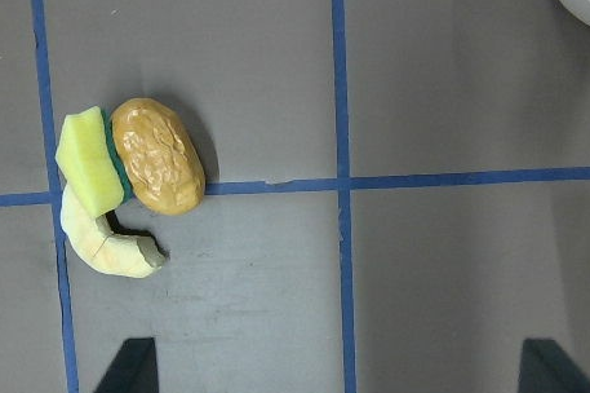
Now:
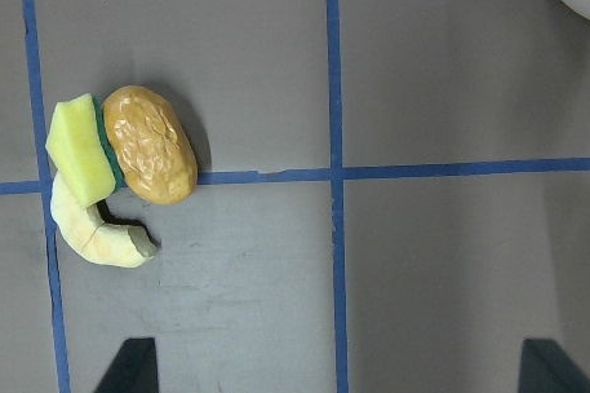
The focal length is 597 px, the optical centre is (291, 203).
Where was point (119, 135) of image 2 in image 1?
[127, 146]
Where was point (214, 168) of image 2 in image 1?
[222, 179]
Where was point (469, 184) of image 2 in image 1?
[476, 193]
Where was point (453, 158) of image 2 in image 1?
[460, 167]
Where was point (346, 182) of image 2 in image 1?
[353, 192]
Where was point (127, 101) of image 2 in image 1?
[135, 113]
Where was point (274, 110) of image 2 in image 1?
[281, 121]
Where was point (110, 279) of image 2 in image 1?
[119, 290]
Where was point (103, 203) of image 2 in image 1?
[112, 214]
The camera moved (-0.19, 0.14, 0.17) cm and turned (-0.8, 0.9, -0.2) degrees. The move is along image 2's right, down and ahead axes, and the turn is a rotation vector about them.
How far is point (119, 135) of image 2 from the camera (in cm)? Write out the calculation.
Match in image 1: (127, 146)
Lens distortion: small
Without the rotation = (127, 146) rotated by (0.8, -0.9, 0.2) degrees = (117, 137)
Shift in x = 117 − 119 = -2 px, too small to triangulate
Estimated depth ≈ 40.9 cm
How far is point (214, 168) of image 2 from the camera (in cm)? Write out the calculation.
Match in image 1: (222, 179)
Lens distortion: small
Without the rotation = (222, 179) rotated by (0.8, -0.9, 0.2) degrees = (213, 170)
Shift in y = 170 − 168 = 2 px, too small to triangulate
Estimated depth ≈ 46.8 cm
